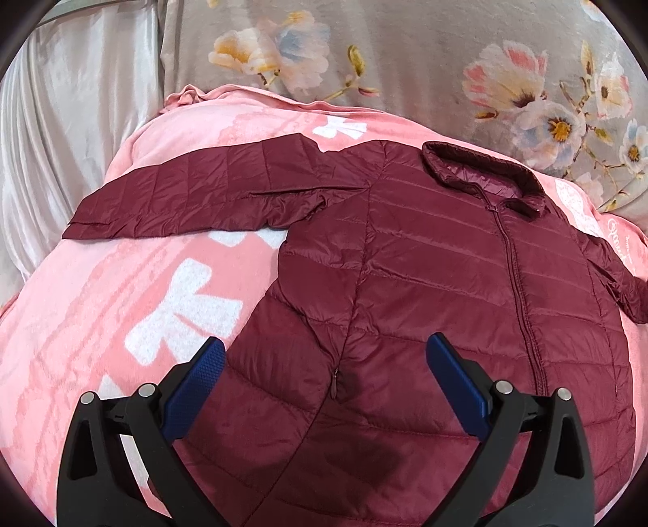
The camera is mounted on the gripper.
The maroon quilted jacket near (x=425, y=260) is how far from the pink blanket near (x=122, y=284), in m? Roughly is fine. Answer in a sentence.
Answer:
The 3D distance between the pink blanket near (x=122, y=284) and the maroon quilted jacket near (x=425, y=260) comes to 0.32 meters.
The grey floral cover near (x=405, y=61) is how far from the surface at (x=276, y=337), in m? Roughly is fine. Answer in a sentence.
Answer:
The 3D distance between the surface at (x=276, y=337) and the grey floral cover near (x=405, y=61) comes to 0.51 meters.
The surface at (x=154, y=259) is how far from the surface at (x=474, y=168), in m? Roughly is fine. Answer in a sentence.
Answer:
The 3D distance between the surface at (x=474, y=168) and the surface at (x=154, y=259) comes to 0.50 meters.
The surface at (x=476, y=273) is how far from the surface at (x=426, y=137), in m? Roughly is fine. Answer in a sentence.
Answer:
The 3D distance between the surface at (x=426, y=137) and the surface at (x=476, y=273) comes to 0.35 meters.
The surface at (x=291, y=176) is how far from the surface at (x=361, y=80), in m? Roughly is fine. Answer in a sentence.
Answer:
The 3D distance between the surface at (x=361, y=80) and the surface at (x=291, y=176) comes to 0.31 meters.
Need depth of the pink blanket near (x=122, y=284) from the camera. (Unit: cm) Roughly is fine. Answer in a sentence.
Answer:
Along the camera's viewing axis, the pink blanket near (x=122, y=284) is 20 centimeters out.
